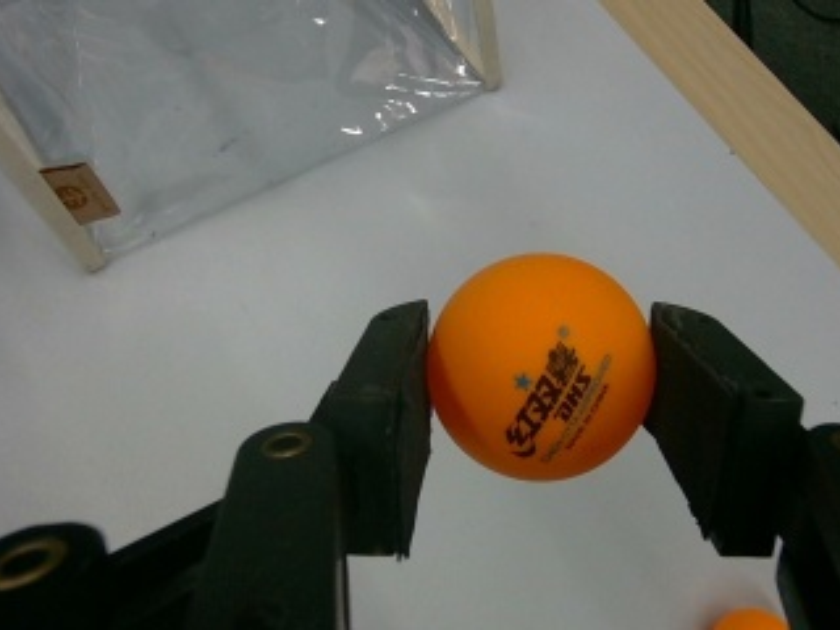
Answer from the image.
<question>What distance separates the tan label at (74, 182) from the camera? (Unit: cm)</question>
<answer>The tan label at (74, 182) is at a depth of 24.3 cm.</answer>
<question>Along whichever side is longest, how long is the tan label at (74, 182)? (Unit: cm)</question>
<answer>Lengthwise, the tan label at (74, 182) comes in at around 2.8 cm.</answer>
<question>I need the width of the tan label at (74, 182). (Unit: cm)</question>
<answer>The width of the tan label at (74, 182) is 2.0 cm.</answer>
